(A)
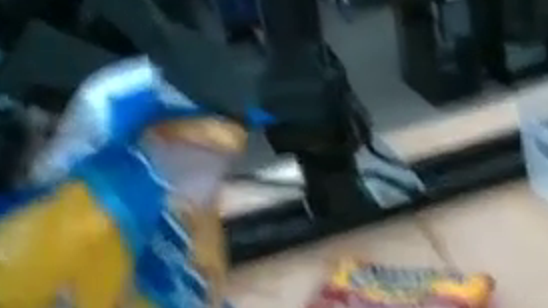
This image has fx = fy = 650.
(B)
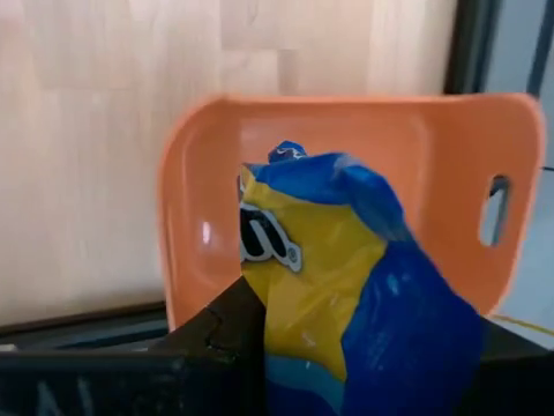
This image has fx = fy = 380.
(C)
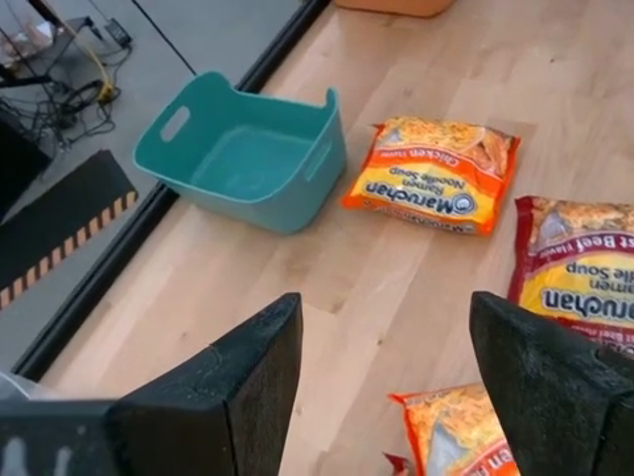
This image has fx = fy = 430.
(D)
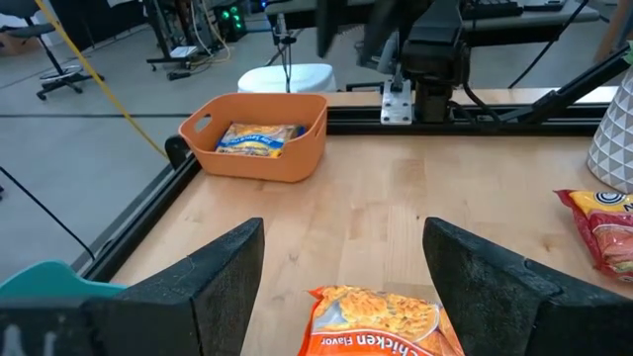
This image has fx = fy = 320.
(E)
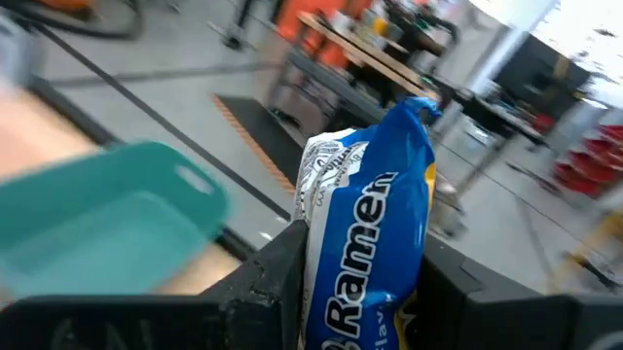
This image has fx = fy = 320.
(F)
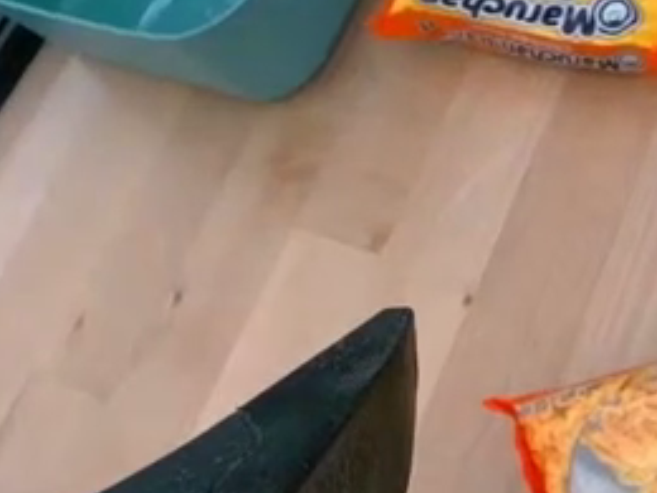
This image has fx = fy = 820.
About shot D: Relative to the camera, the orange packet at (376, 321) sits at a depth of 25.1 cm.
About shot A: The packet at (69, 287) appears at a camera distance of 12.8 cm.
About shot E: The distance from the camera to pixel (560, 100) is 212.9 cm.
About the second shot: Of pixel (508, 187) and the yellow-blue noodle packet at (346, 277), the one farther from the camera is pixel (508, 187).
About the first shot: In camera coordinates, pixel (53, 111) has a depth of 22.3 cm.
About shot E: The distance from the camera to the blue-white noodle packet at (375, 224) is 7.5 cm.
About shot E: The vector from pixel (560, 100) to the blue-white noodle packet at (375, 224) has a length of 270.0 cm.
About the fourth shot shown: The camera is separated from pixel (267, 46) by 423.6 cm.
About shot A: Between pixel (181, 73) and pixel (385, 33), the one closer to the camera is pixel (181, 73).
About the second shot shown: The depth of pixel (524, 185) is 20.2 cm.
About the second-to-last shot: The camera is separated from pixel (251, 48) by 372.6 cm.
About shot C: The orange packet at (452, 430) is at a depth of 26.1 cm.
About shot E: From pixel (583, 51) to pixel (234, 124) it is 390.8 cm.
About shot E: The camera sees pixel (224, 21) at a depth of 396.1 cm.
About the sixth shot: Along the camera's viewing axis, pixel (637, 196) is 31.5 cm out.
